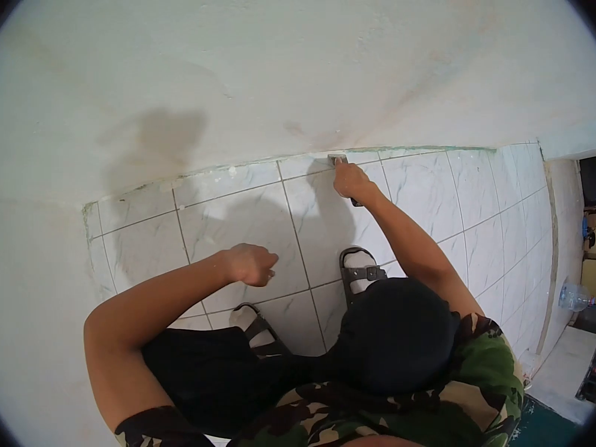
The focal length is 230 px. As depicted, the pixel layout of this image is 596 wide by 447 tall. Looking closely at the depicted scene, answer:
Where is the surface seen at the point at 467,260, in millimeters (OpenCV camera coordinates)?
(627, 137, 668)

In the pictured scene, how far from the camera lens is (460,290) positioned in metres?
0.259

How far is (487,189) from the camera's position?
2.268 feet

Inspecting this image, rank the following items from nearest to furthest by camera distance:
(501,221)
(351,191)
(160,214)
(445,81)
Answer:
(445,81)
(351,191)
(160,214)
(501,221)

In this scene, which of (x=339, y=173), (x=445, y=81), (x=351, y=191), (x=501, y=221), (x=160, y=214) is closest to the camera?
(x=445, y=81)

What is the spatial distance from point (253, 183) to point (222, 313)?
360mm

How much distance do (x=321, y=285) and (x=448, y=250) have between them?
46.1 cm

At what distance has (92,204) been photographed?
19.80 inches

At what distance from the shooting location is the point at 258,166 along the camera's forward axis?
0.583 meters

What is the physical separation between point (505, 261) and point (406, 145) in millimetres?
737

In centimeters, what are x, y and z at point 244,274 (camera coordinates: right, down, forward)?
(-8.6, 8.1, 35.6)

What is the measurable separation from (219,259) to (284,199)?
0.297 m

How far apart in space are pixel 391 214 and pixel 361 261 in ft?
0.709

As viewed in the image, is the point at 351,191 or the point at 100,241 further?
the point at 100,241

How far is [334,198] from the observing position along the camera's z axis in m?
0.606

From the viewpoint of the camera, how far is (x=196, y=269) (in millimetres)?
299

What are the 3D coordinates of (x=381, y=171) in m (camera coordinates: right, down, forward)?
(0.244, -0.150, 0.625)

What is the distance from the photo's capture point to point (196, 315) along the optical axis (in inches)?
22.21

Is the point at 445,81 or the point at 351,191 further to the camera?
the point at 351,191

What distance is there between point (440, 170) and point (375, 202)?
1.463 ft

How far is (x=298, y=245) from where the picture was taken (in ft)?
1.956

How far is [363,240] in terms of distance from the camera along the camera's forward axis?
61.5cm
